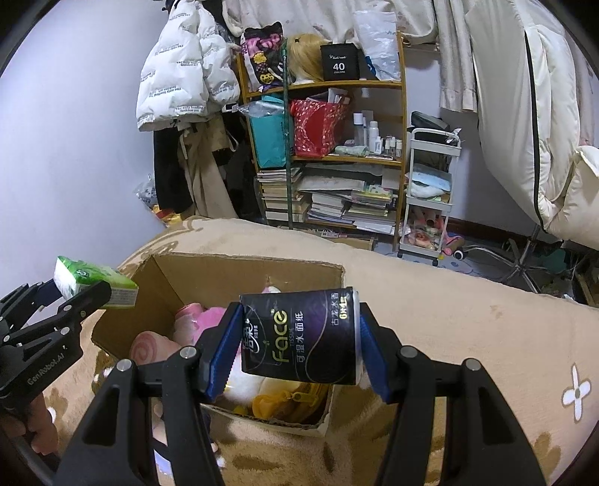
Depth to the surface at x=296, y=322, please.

Somewhere near 102 mm.

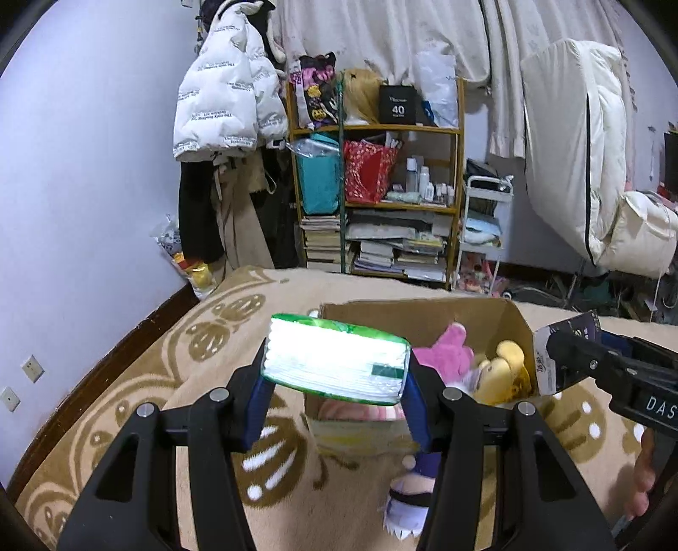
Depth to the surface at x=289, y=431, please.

Somewhere near 264 mm.

